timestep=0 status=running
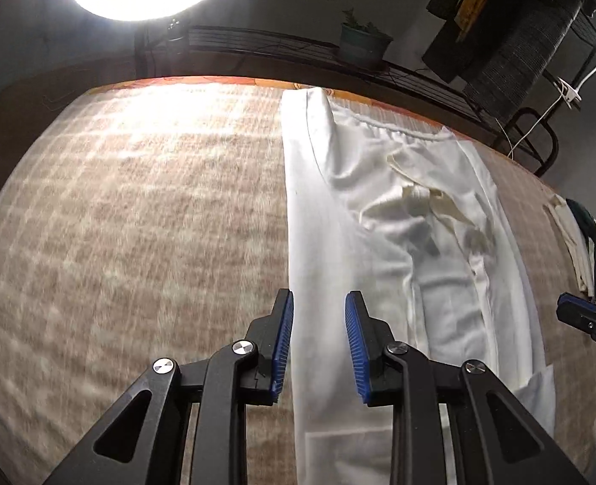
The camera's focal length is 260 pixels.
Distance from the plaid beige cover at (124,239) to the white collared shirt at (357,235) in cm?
17.0 cm
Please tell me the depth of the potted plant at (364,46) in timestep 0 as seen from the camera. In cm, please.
54.7 cm
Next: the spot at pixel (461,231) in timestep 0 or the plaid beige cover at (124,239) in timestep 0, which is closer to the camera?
the plaid beige cover at (124,239) in timestep 0
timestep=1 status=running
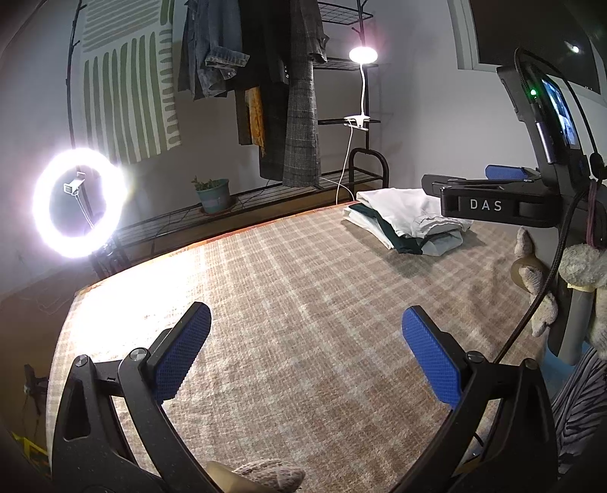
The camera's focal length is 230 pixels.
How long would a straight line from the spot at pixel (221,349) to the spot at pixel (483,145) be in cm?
129.9 cm
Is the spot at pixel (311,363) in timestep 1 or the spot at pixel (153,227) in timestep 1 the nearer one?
the spot at pixel (311,363) in timestep 1
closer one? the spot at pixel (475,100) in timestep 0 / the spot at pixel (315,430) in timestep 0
the spot at pixel (315,430) in timestep 0
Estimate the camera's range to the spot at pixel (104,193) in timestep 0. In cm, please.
17.9 cm
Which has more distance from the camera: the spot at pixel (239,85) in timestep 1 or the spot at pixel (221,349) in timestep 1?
the spot at pixel (239,85) in timestep 1
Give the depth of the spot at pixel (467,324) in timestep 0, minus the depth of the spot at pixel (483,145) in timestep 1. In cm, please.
-66.2 cm
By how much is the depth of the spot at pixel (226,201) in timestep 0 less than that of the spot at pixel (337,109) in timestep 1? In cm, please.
120.4 cm
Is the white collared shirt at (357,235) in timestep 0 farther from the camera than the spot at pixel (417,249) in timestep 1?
no
